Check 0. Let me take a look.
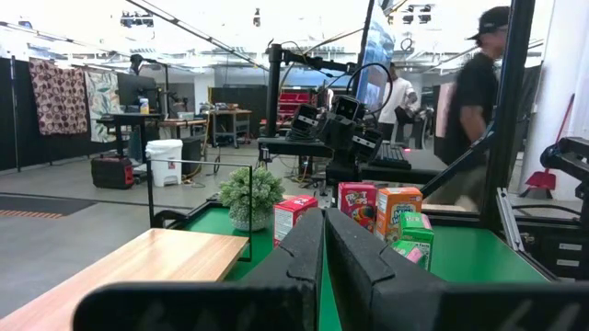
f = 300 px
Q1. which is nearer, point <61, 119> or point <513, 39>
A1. point <513, 39>

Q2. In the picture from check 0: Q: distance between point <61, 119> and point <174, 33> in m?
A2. 2.37 m

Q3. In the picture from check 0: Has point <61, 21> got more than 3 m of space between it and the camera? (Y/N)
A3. Y

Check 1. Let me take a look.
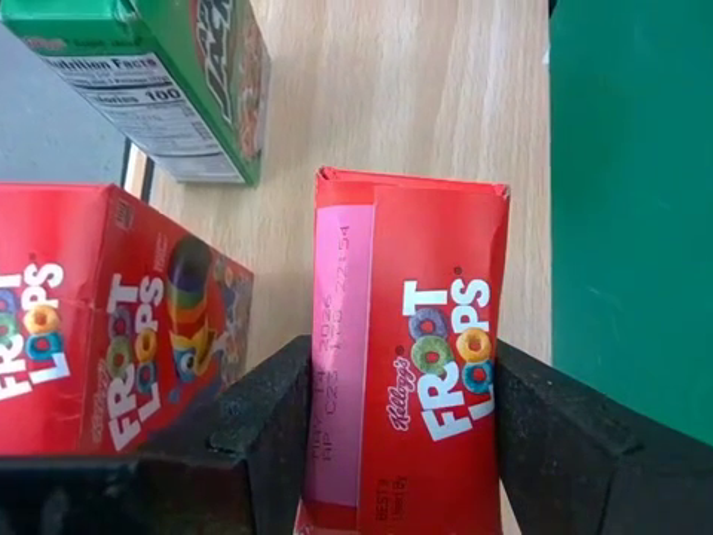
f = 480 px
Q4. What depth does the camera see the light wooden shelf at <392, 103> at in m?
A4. 0.24 m

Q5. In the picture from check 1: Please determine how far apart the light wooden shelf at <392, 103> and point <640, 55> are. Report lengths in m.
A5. 0.16 m

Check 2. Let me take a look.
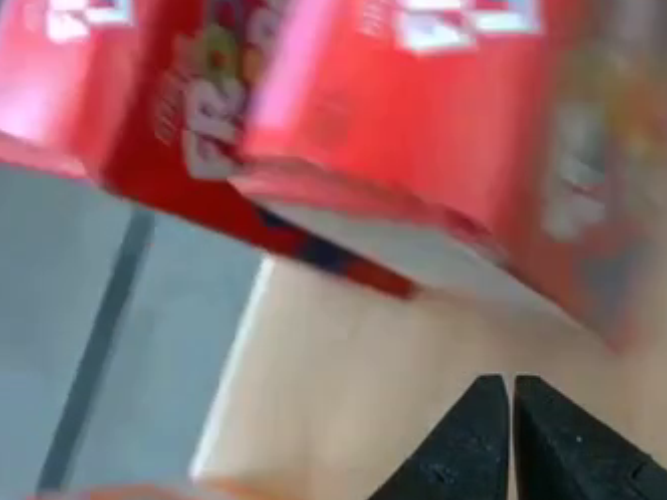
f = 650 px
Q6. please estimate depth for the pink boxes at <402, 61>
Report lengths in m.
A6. 0.08 m

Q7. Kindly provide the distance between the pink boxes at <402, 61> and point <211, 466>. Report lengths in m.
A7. 0.19 m

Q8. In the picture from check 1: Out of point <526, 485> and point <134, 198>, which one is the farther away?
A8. point <134, 198>

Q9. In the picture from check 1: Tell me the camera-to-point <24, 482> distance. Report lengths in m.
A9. 0.03 m

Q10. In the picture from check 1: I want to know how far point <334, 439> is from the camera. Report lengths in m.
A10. 0.09 m

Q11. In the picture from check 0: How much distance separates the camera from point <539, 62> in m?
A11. 3.39 m

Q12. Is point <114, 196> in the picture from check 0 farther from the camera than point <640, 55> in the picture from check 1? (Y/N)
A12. Y

